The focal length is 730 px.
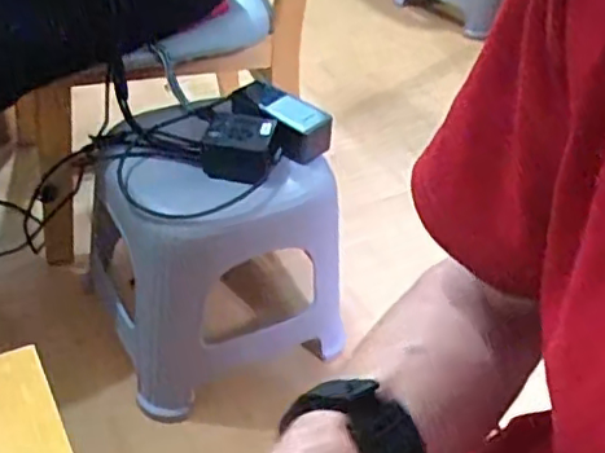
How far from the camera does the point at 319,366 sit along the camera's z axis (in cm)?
104.7

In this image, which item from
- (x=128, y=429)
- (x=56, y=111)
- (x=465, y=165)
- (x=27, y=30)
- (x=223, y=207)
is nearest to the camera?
(x=465, y=165)

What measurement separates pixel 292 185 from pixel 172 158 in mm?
148

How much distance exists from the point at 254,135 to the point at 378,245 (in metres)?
0.544

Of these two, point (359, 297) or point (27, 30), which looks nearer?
point (27, 30)

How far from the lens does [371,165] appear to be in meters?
1.448

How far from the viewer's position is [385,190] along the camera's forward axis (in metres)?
1.427

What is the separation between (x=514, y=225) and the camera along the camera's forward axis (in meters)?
0.326

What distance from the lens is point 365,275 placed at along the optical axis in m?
1.276

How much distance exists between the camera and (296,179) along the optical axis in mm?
870

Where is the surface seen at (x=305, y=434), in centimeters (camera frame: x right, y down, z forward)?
(0.1, 8.0, 28.0)

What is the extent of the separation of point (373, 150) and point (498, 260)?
1.152 meters

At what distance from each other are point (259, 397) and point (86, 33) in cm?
61.6

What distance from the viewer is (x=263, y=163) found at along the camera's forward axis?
86.5 cm

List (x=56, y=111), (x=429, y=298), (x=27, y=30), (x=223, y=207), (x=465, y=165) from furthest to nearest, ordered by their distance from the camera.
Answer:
(x=56, y=111)
(x=27, y=30)
(x=223, y=207)
(x=429, y=298)
(x=465, y=165)

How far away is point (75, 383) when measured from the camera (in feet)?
4.098

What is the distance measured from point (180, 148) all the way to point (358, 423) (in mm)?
634

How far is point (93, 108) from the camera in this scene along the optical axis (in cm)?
137.7

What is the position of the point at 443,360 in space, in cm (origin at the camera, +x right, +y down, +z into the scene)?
(6.4, 6.1, 33.3)

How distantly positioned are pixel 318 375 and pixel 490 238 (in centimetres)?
75.0

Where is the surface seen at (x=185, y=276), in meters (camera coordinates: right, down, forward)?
(-0.145, 0.062, 0.902)

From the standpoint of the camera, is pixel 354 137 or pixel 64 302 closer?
pixel 64 302
